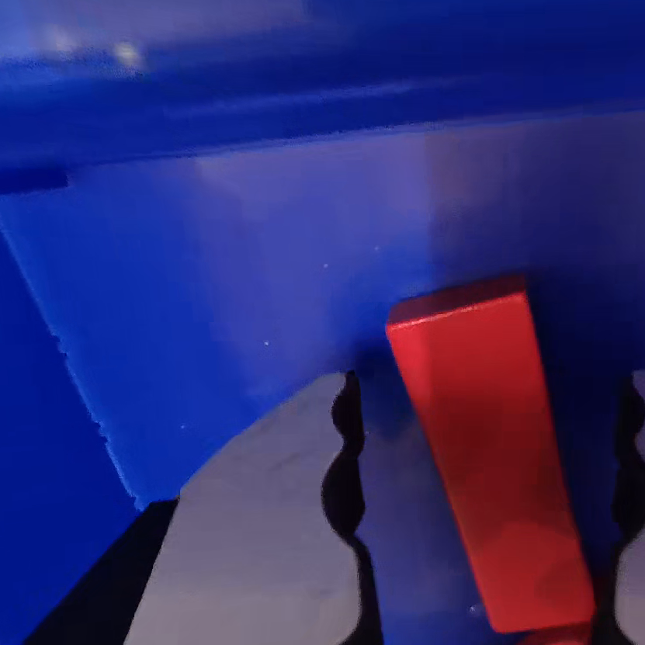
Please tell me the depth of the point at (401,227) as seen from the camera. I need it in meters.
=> 0.135m
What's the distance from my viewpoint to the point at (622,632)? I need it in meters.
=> 0.060m
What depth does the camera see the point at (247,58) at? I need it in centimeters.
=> 4.7cm
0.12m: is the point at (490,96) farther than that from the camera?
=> no
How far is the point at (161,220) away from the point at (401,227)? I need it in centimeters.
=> 5.0cm
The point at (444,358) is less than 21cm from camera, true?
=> yes
